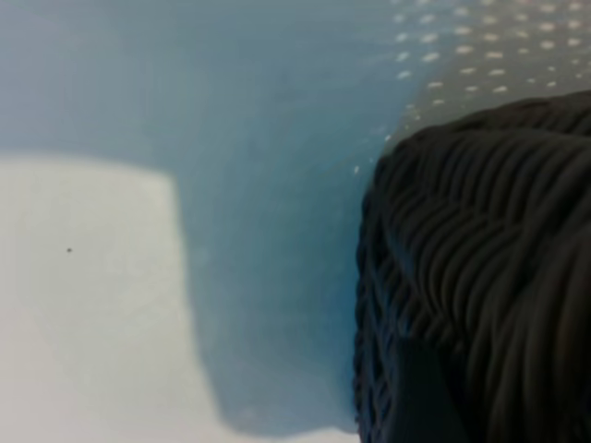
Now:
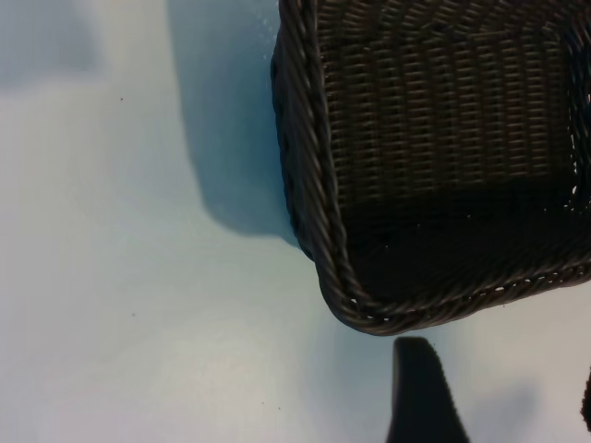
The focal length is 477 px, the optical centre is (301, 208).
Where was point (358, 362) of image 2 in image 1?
out of view
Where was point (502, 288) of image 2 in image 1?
out of view
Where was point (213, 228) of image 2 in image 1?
out of view
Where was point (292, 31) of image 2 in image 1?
moved
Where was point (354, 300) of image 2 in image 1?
out of view
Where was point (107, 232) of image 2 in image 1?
out of view
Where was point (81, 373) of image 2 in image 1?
out of view
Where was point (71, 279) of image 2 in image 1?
out of view
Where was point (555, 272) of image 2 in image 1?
out of view
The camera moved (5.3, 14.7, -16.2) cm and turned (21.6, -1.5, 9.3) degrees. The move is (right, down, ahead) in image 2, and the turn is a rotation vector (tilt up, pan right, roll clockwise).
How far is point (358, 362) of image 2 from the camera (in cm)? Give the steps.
Same point in image 1: out of view, so can't triangulate
Depth by eye ≈ 21.8 cm
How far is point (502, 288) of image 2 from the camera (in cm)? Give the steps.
Same point in image 1: out of view, so can't triangulate
Depth by eye ≈ 17.7 cm
